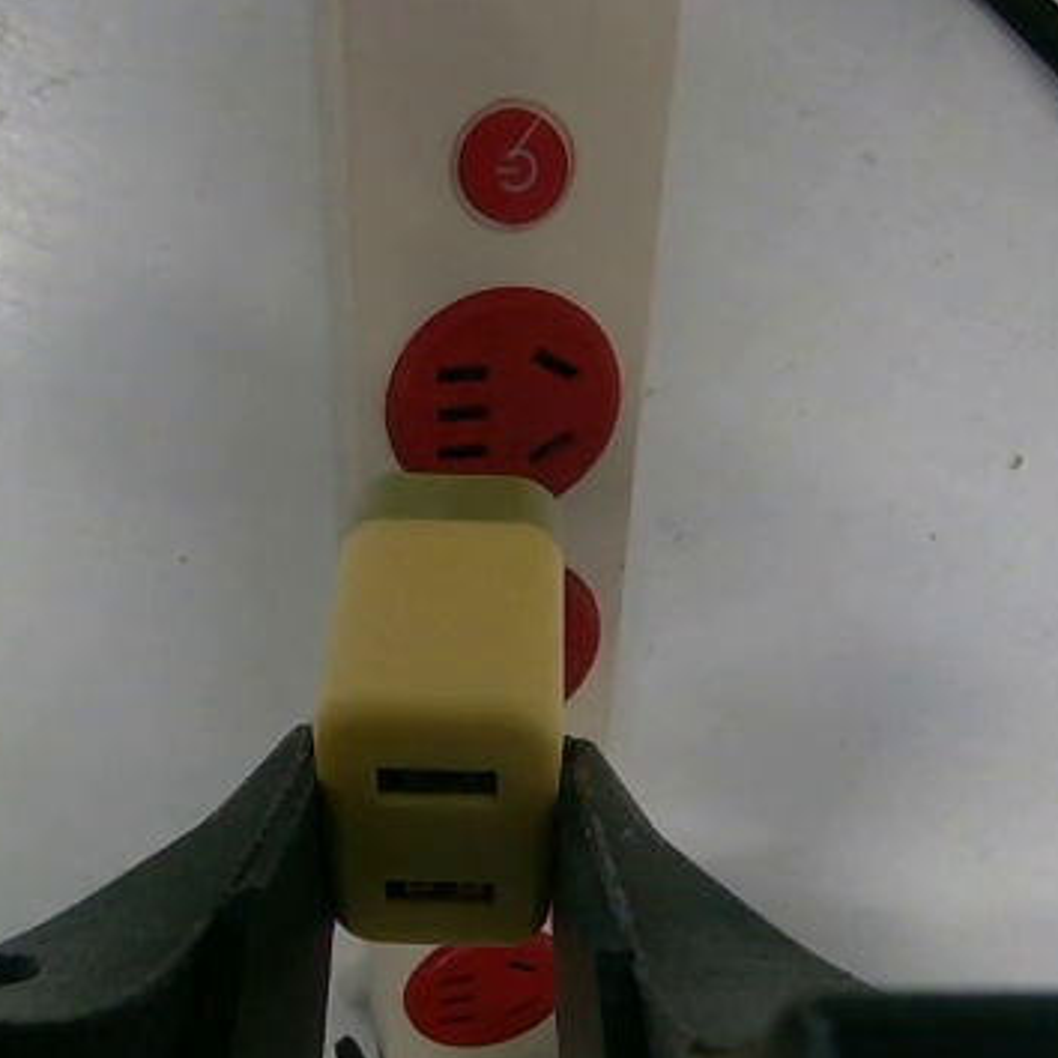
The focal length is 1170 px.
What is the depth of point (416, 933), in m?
0.14
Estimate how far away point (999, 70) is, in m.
0.20
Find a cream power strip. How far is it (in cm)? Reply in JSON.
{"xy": [494, 43], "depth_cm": 15.3}
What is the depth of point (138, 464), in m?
0.20
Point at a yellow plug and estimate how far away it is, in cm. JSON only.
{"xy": [440, 709], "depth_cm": 12.8}
